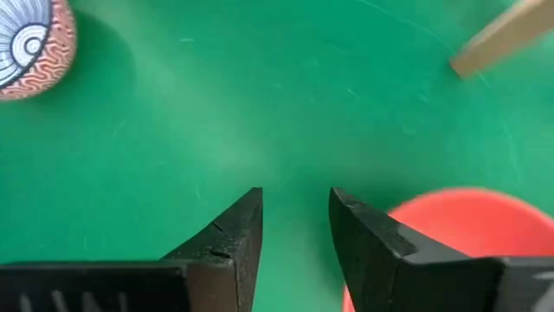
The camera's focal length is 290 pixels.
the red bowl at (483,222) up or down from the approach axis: Down.
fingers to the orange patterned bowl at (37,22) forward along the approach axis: 19 cm.
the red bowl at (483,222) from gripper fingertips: 15 cm.
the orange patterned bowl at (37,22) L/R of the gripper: Left.
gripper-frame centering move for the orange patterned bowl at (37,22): Left: 23 cm and up: 8 cm.
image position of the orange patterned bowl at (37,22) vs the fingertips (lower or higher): Higher.
